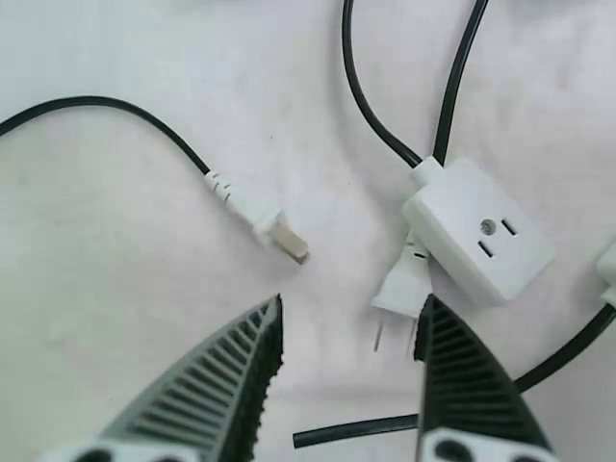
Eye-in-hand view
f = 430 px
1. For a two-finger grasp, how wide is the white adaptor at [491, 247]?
3.3 centimeters
